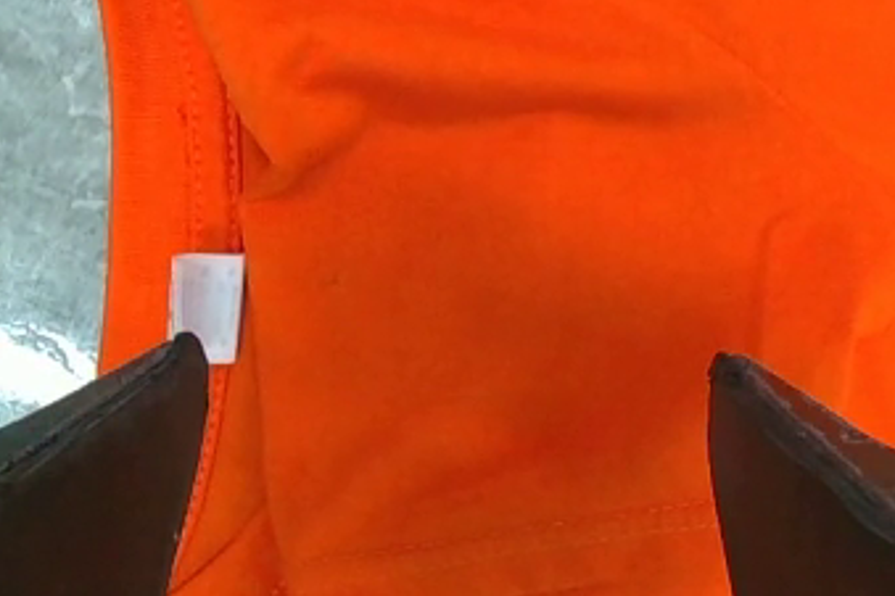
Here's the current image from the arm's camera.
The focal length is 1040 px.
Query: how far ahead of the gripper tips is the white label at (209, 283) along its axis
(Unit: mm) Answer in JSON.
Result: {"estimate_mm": 61}
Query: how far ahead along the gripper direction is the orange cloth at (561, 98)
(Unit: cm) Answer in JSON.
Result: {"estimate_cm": 9.9}
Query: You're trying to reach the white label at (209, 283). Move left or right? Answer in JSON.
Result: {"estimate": "left"}
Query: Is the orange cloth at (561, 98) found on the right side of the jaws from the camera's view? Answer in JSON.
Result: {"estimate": true}
